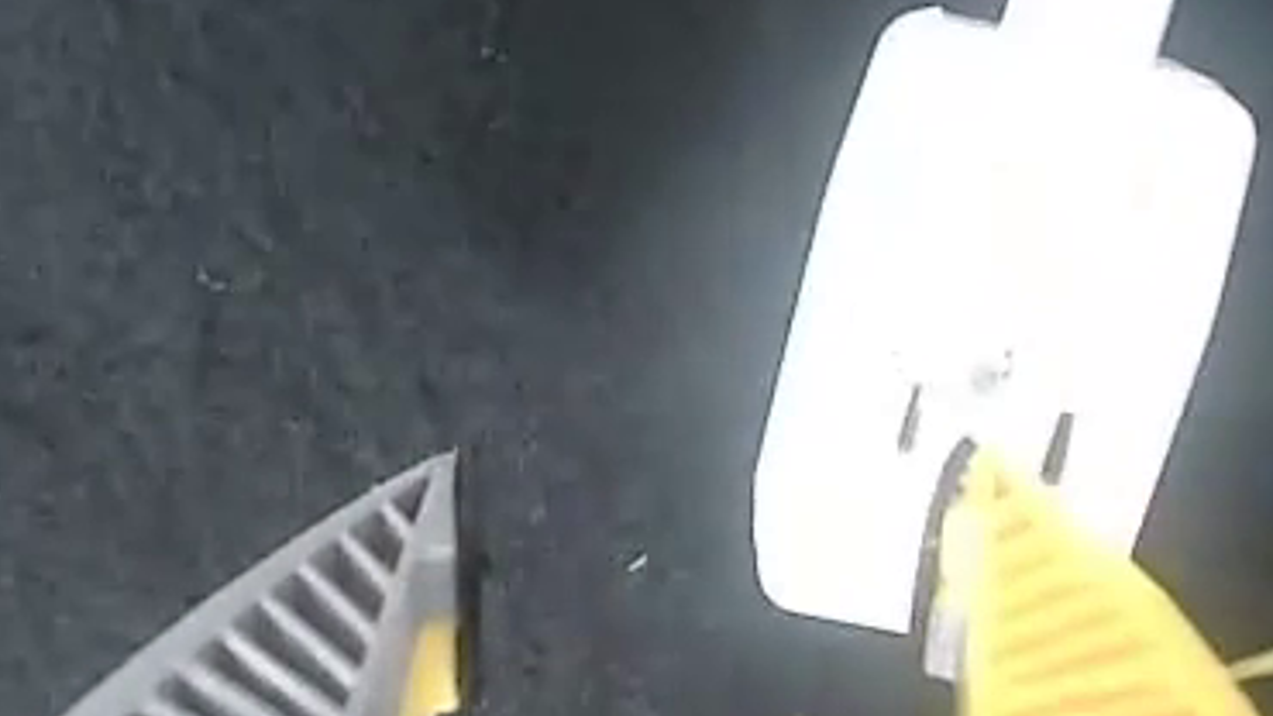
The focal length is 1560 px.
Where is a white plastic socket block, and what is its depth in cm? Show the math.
Position in the image: (1030, 211)
Edge pixels: (814, 247), (1203, 347)
Apparent size = √((1203 - 814)² + (347 - 247)²) = 402 px
Actual size ≈ 3.2 cm
Distance = focal length · actual size / apparent size = 1560 · 3.2 / 402 = 12.4 cm
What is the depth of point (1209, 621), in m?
0.148
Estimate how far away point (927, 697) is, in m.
0.153
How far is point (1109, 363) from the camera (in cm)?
12.4
